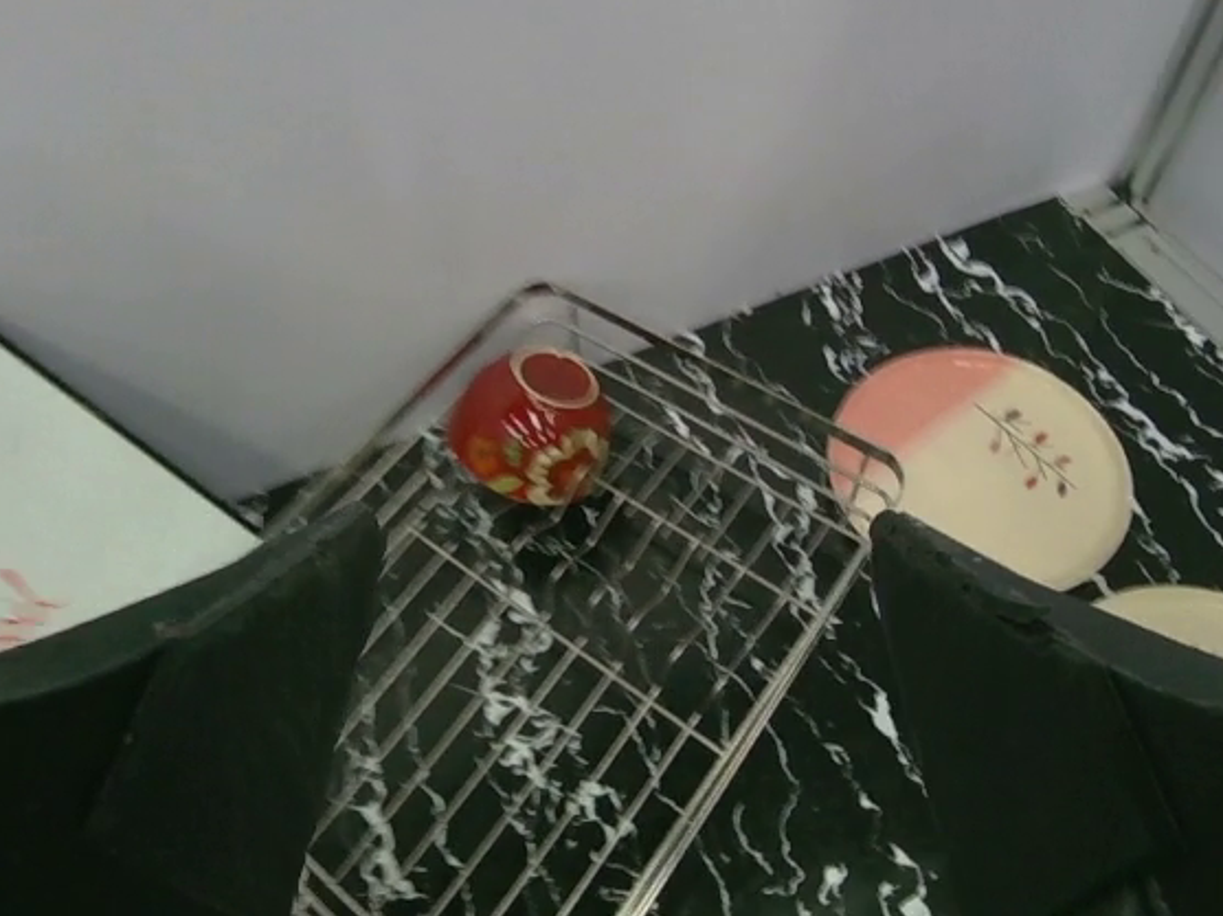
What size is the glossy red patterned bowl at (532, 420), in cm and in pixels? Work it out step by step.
Actual span ≈ 10.6 cm
Edge pixels: (499, 493), (569, 353)
Span in the image = √((569 - 499)² + (493 - 353)²) = 157 px
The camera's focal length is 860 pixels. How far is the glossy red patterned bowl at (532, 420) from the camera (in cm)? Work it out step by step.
Distance = focal length · actual span / span in the image = 860 · 10.6 / 157 = 58.1 cm
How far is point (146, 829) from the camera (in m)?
0.078
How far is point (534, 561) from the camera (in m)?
0.624
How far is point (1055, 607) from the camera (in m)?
0.099
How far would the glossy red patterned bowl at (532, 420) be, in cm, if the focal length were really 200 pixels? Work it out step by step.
Distance = focal length · actual span / span in the image = 200 · 10.6 / 157 = 13.5 cm
